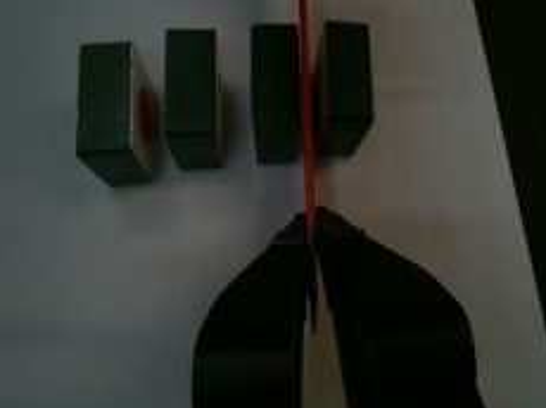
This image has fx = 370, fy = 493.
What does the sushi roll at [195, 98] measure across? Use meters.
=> About 0.020 m.
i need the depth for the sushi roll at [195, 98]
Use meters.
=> That's 0.137 m.
